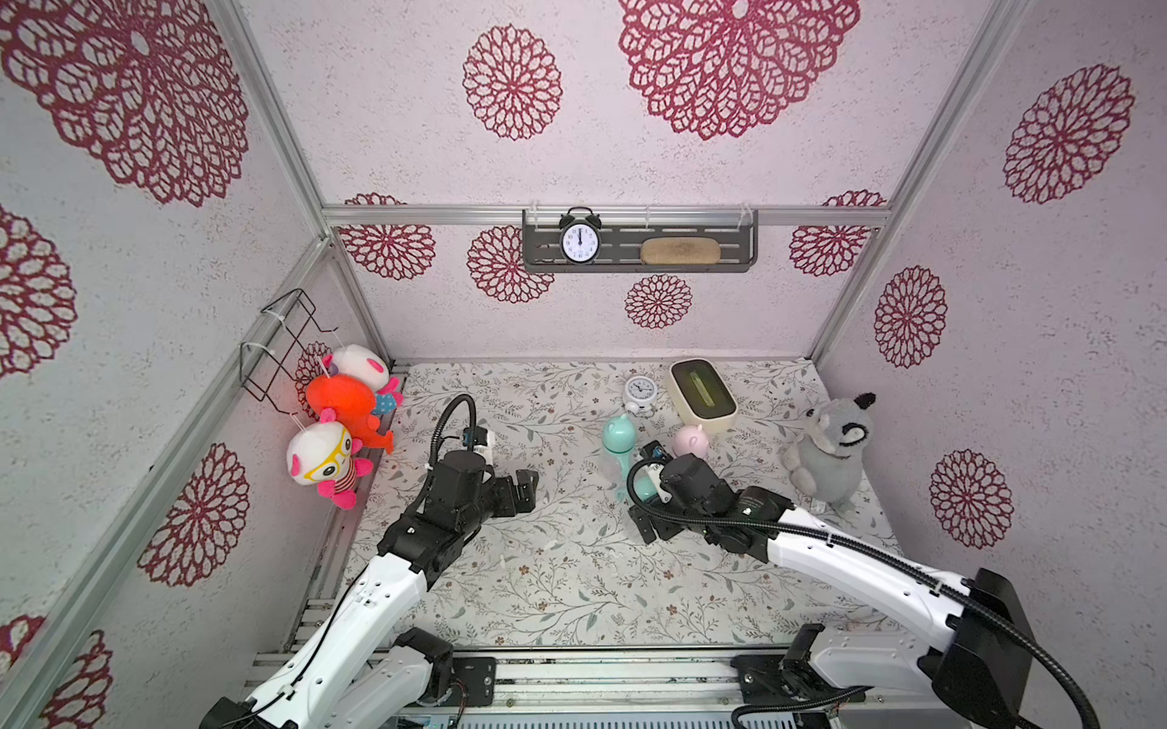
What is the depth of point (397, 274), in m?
1.07
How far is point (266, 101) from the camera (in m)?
0.77
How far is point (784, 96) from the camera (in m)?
0.80
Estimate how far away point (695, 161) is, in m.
0.88
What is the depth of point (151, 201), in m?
0.59
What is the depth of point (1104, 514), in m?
0.59
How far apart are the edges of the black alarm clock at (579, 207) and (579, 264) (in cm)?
11.8
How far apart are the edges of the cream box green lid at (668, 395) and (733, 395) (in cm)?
15.4
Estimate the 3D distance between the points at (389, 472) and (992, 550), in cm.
115.0
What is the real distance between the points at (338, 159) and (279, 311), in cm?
32.2
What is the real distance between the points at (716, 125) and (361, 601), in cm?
93.8
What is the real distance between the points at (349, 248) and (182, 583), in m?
0.71
